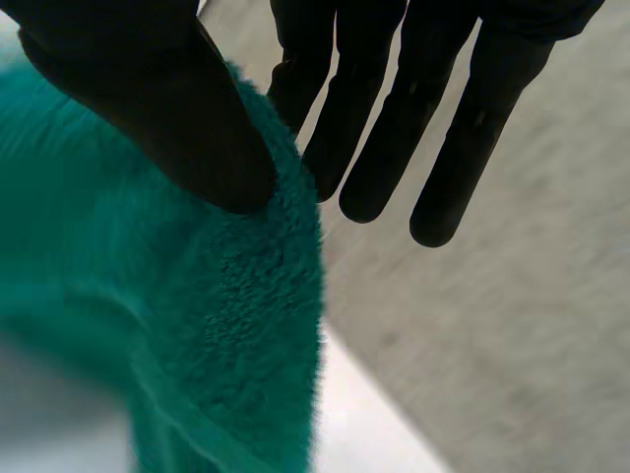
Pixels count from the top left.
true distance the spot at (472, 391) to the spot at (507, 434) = 2.7 in
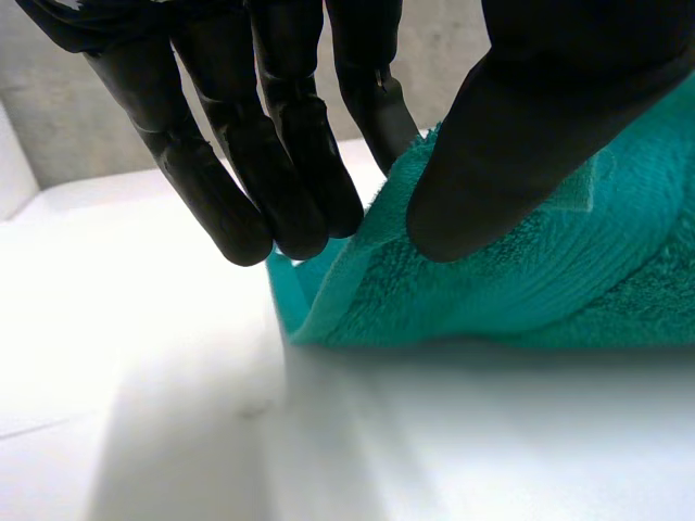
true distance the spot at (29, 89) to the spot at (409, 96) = 22.7 in
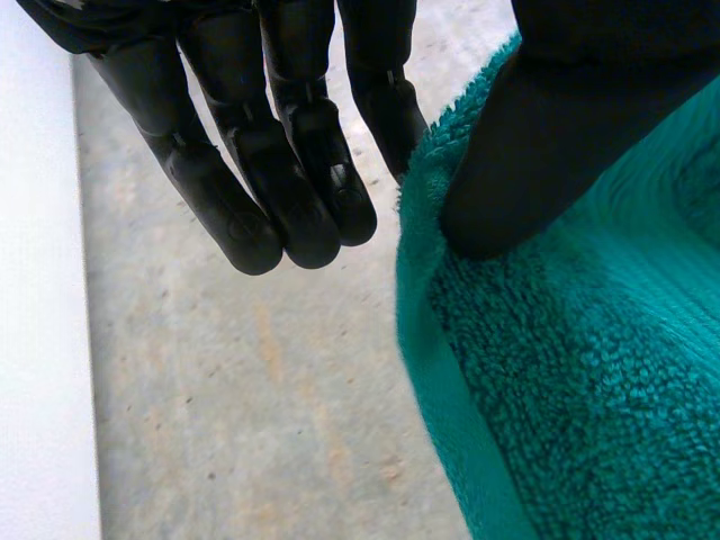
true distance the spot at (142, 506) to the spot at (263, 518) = 5.5 in
